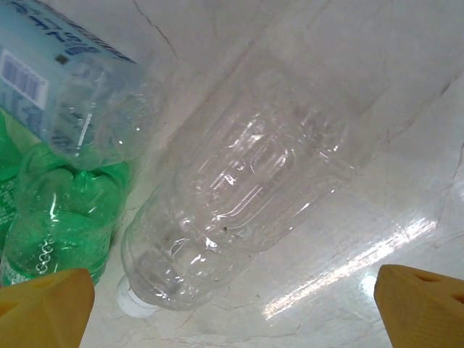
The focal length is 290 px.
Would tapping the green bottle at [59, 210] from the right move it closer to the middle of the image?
No
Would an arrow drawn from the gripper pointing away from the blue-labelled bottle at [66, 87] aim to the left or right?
Right
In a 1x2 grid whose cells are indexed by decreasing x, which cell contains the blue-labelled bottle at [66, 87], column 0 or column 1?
Column 1
